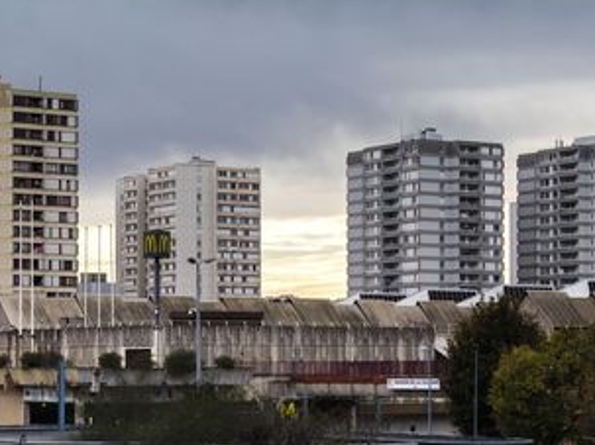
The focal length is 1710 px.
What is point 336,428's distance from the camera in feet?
243

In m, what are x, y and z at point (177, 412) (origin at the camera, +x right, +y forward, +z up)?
(-4.33, 61.86, -6.91)

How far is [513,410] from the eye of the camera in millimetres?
73912

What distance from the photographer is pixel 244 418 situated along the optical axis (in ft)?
209

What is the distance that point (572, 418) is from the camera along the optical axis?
71115mm

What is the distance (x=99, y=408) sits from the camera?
230 feet

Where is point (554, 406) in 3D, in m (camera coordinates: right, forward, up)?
(10.75, 72.53, -7.75)

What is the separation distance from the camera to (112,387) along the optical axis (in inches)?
3064

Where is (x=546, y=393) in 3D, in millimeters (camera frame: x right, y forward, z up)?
(10500, 73103, -7226)

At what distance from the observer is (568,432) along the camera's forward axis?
7209cm

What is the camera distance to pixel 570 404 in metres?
71.3

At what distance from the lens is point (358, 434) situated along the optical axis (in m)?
72.1
